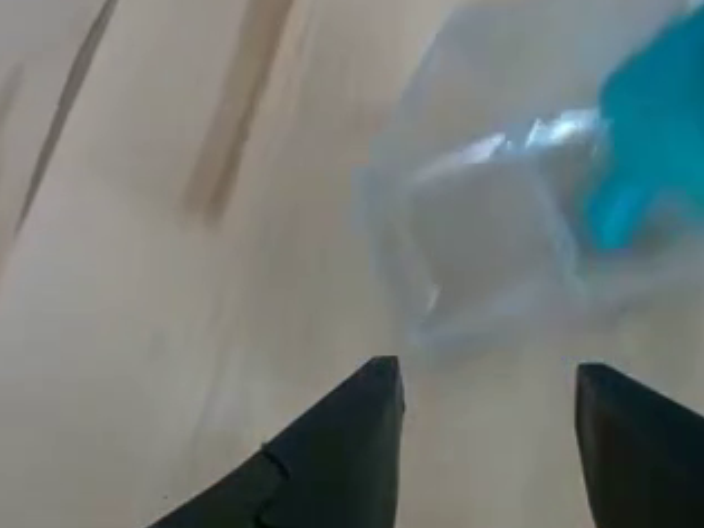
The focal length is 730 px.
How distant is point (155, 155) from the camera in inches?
7.55

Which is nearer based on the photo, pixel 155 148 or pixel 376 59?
pixel 155 148

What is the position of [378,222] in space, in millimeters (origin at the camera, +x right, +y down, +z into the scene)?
(8, -12, 202)

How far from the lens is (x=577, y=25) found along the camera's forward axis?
0.242 m

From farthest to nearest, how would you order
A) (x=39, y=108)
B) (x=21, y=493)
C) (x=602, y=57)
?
(x=602, y=57) → (x=39, y=108) → (x=21, y=493)

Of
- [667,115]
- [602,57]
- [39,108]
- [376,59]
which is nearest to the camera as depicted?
[667,115]

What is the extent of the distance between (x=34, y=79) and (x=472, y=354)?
134 mm

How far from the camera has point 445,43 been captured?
0.739ft

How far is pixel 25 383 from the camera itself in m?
0.170

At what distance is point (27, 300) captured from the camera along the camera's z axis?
17.5cm

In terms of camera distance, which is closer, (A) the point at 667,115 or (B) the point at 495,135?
(A) the point at 667,115

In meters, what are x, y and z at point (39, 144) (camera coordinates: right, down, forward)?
(-0.076, -0.029, 0.185)

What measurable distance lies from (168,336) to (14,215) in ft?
0.150

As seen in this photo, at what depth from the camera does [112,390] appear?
0.570 feet

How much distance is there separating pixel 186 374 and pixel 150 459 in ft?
0.068

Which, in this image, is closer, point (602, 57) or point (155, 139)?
point (155, 139)

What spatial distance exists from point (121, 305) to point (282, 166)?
5.5 cm

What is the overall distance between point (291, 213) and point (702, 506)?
14.5 cm

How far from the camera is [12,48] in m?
0.190

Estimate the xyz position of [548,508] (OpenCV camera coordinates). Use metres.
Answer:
(0.054, 0.066, 0.192)

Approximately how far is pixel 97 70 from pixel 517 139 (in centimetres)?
12.1

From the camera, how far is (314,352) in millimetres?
188

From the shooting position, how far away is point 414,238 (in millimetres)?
204
